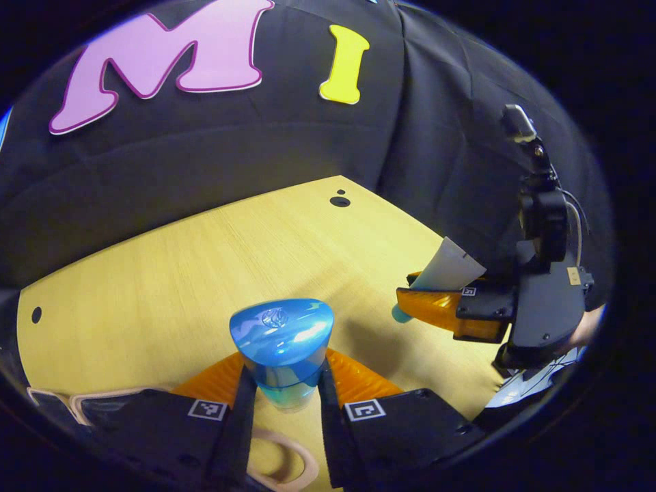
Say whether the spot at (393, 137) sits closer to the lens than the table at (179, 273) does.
No

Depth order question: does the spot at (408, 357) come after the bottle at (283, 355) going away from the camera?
Yes

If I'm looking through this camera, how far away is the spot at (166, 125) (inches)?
Approx. 9.3 inches

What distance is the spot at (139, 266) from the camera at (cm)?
Approx. 31.5 centimetres

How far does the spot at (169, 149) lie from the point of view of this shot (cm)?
Approx. 27.8 centimetres

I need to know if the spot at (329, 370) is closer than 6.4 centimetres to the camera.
No

